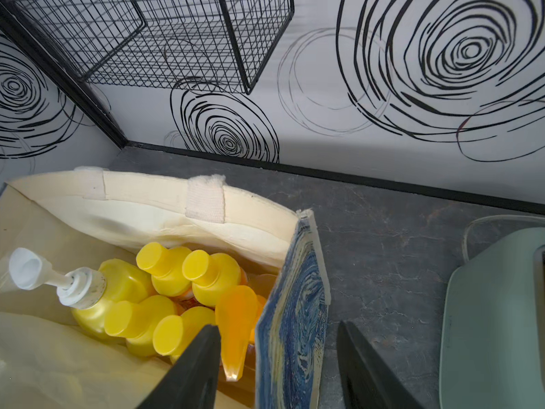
how far away is the amber pump bottle at (237, 319) from the camera in this shot
Report lengths in cm. Just the number.
16
I'd like the distance from the camera to the mint-green appliance at (495, 301). Report lengths in cm. Just the number.
23
How far is the yellow pump bottle at (98, 283) from me, looking through this camera (cm)? Just the number.
24
distance from the surface at (382, 77) to the yellow pump bottle at (98, 283) (cm)? Just the number.
45
The mint-green appliance at (495, 301) is how far from the amber pump bottle at (237, 319) (cm)? Just the number.
27
Which is further into the scene, the surface at (113, 389) or the surface at (475, 133)?
surface at (475, 133)
